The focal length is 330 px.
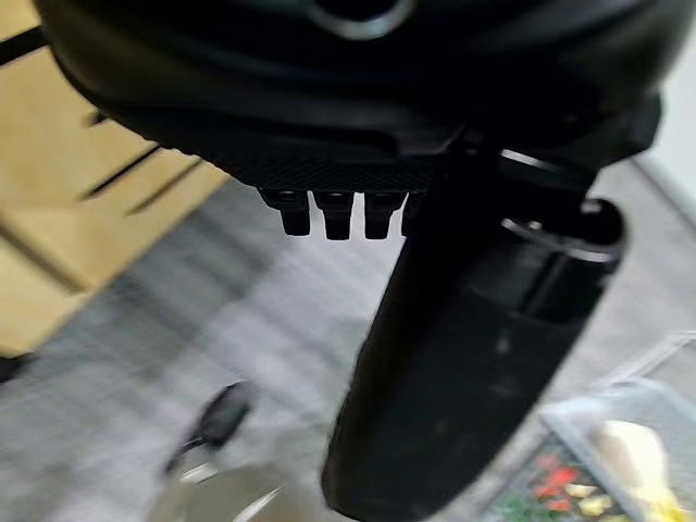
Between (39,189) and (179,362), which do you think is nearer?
(39,189)

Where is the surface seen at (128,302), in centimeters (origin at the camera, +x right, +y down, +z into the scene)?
(-40.8, 5.2, 57.4)

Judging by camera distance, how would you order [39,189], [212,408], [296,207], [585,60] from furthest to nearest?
1. [212,408]
2. [39,189]
3. [296,207]
4. [585,60]

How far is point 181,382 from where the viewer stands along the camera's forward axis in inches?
22.46

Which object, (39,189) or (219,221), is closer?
(39,189)

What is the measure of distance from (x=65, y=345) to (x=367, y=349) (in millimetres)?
669

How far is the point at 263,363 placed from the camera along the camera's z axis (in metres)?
0.624

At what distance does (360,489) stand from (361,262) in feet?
2.258

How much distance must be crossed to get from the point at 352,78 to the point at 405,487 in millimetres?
85

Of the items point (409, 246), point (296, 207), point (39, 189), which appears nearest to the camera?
point (409, 246)

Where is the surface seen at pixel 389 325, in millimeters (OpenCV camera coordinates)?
(5, 10, 65)

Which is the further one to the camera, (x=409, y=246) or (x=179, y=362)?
(x=179, y=362)

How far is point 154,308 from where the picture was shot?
586 millimetres

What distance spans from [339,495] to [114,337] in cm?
62.7

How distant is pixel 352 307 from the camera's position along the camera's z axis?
72.3 cm

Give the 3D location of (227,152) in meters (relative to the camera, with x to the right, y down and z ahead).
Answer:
(-0.027, -0.023, 0.065)

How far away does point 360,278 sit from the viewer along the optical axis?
75.2 cm

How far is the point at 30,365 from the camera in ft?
1.656

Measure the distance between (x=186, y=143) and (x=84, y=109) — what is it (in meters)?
0.309

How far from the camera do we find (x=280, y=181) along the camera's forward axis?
0.084 metres

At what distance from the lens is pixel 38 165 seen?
0.269 meters

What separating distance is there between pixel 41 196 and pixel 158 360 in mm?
357

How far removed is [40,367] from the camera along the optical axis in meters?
0.510
